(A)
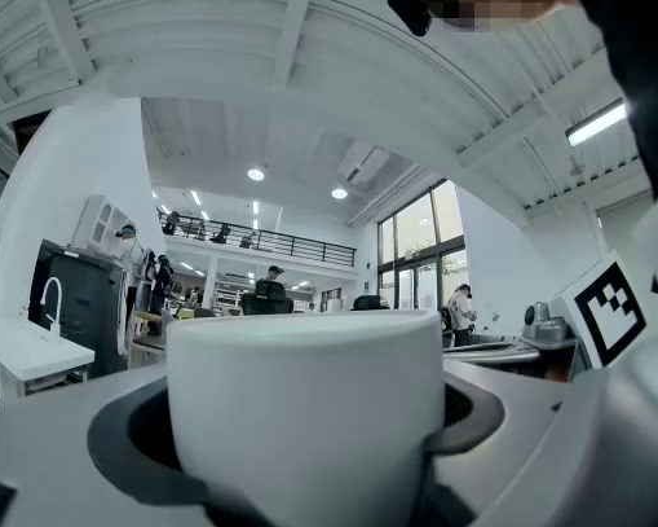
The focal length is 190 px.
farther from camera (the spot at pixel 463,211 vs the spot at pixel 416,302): the spot at pixel 416,302
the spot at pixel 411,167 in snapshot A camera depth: 4.63 meters
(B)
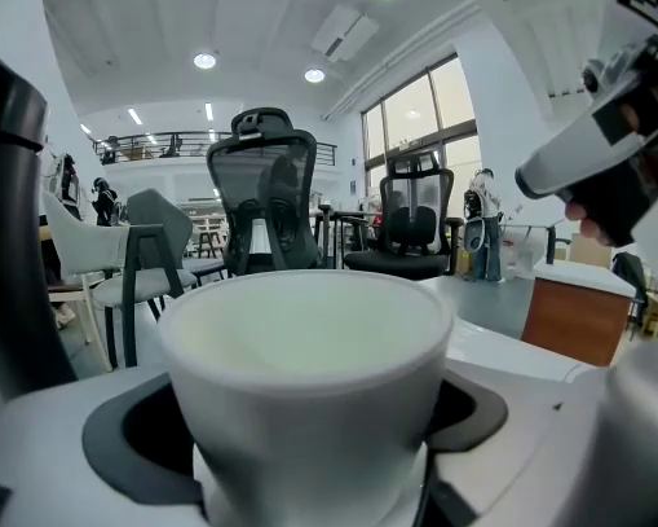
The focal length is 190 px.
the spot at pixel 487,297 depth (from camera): 1.72 meters
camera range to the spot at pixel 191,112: 3.97 meters
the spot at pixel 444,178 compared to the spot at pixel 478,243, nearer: the spot at pixel 444,178
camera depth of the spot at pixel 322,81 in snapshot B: 4.47 meters
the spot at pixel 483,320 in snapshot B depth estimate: 1.24 meters
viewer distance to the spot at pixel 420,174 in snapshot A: 4.66 meters
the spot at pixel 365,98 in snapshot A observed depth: 1.26 meters
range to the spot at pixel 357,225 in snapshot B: 1.23 meters
